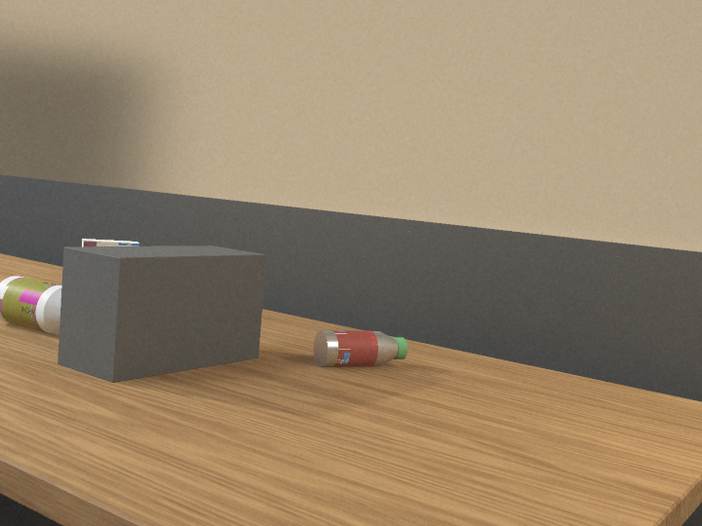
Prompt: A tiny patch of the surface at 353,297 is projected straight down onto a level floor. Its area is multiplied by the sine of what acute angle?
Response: 0 degrees

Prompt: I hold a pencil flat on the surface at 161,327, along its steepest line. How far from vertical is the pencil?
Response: 0 degrees

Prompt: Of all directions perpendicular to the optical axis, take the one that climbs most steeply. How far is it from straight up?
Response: 5 degrees

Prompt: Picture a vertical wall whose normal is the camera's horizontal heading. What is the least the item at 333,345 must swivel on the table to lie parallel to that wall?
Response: 25 degrees

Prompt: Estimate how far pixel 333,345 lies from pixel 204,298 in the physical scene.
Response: 17.6 cm

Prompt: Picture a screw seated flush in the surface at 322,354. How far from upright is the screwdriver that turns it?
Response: 89 degrees

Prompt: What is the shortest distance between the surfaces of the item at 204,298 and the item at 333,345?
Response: 7.1 cm

